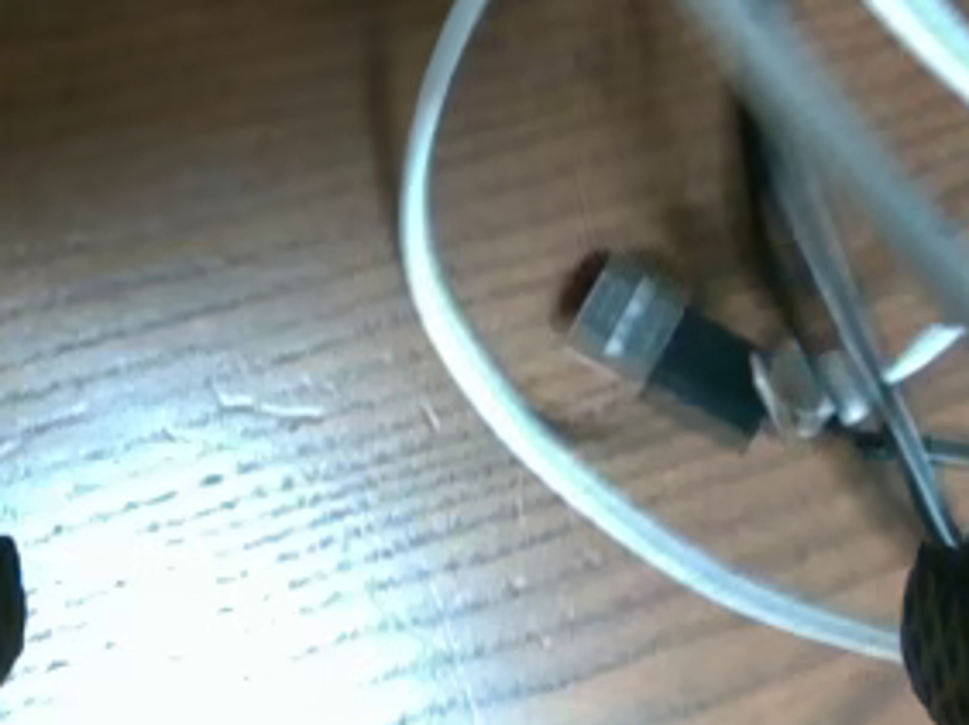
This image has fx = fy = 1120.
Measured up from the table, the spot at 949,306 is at 0 inches.
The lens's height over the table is 6 inches.
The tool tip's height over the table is 2 inches.
